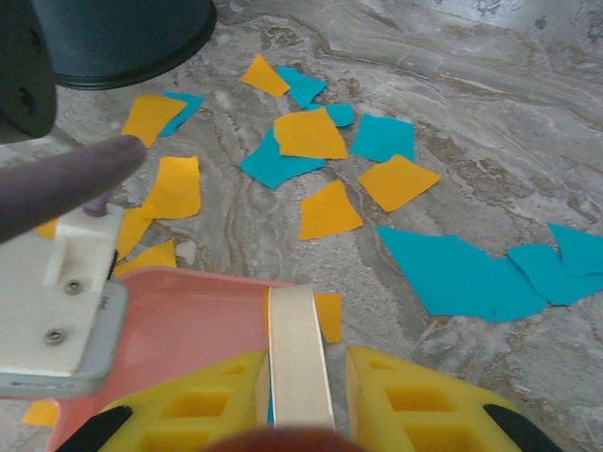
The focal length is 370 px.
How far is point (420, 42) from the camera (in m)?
0.416
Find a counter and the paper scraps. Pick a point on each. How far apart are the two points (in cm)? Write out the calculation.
Counter: pixel (490, 113), depth ~ 35.2 cm
Paper scraps: pixel (311, 134), depth ~ 34.9 cm
Difference across the image ~ 17.4 cm
Depth difference = 35.2 - 34.9 = 0.3 cm
Straight-line distance = sqrt(difference across the image**2 + depth difference**2) = sqrt(17.4**2 + 0.3**2) = 17.4 cm
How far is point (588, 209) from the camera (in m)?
0.291
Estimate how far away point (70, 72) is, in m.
0.397
